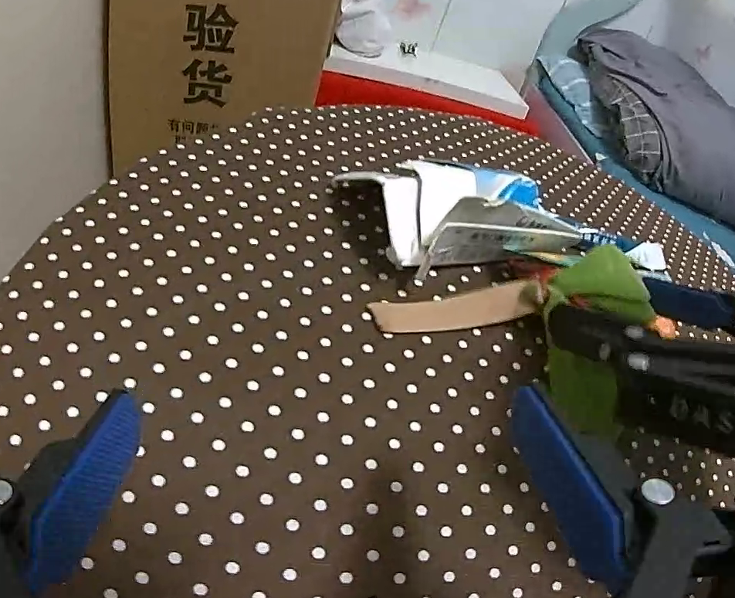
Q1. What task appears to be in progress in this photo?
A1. Possibly handling or clearing items from a table

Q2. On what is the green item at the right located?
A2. On the brown polka-dot surface

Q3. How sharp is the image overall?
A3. The image is somewhat soft, with some blur around the dark object at the right.

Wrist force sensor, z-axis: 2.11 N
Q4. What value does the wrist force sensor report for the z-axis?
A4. The wrist force sensor reports 2.11 N for the z-axis.

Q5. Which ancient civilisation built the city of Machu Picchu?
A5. The Inca civilisation

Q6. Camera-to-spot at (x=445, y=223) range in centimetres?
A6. 20 cm

